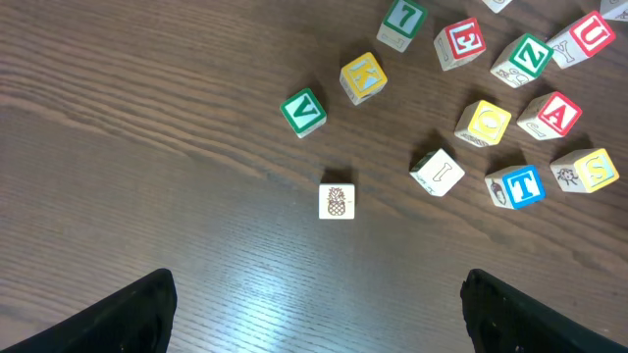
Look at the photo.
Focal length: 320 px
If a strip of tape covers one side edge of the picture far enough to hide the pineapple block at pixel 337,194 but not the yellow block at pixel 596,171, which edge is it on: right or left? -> Left
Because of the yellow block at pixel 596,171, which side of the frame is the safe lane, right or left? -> Left
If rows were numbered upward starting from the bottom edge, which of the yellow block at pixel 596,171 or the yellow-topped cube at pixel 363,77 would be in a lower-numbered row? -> The yellow block
